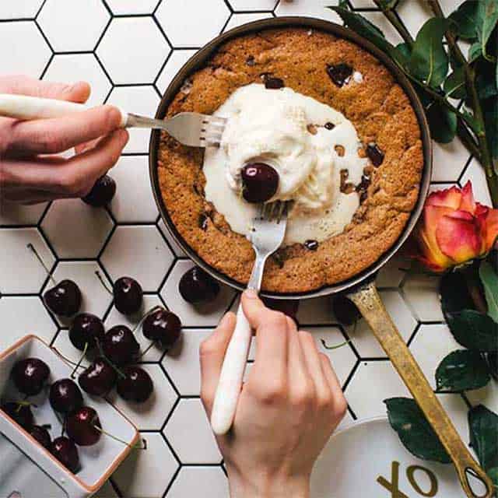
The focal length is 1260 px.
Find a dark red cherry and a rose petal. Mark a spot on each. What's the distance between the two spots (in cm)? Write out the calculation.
Dark red cherry: at (259, 182), depth: about 88.5 cm
Rose petal: at (430, 238), depth: about 92.3 cm
Offset in the image plane: about 13.1 cm
Depth offset = 92.3 - 88.5 = 3.8 cm
Total distance = sqrt(offset in the image plane^2 + depth offset^2) = sqrt(13.1^2 + 3.8^2) = 13.6 cm
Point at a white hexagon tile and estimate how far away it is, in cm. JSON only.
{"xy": [133, 50], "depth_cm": 97.5}
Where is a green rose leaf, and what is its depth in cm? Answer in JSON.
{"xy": [485, 439], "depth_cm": 94.4}
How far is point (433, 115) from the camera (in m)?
0.955
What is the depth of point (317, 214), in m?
0.928
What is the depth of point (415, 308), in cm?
96.6
